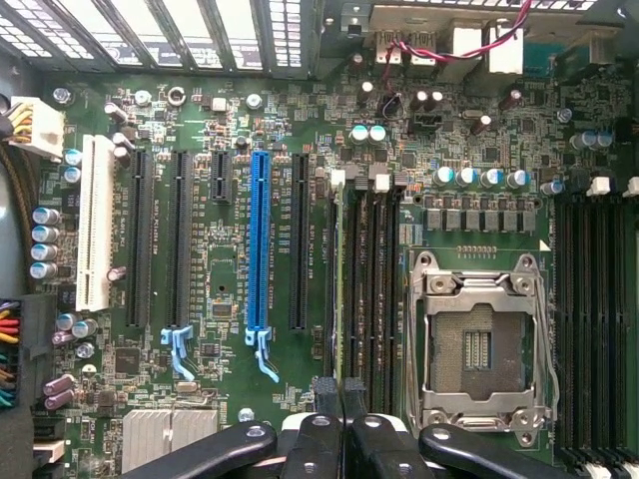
Would you say the empty processor socket at (478, 344) sits under 9 cm away from the camera? nope
what is distance of point (559, 19) to the camera
[cm] Roughly 18.7 cm from the viewpoint.
Distance of point (38, 79) from the lens in cm? 20.3 cm, roughly.
Checking: how far is point (557, 165) from my camera right now in cm? Approximately 21.7 cm.
